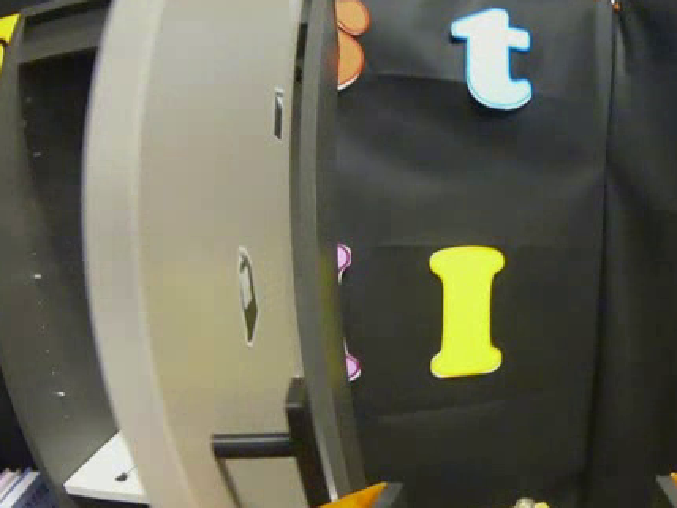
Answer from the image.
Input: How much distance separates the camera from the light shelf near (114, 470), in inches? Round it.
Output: 22 in
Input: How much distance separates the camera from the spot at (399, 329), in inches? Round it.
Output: 42 in
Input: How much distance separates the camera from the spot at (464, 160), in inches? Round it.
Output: 42 in
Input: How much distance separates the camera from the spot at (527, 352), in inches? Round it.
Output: 43 in
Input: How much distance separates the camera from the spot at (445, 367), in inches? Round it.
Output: 43 in
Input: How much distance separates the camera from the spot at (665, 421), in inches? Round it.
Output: 35 in
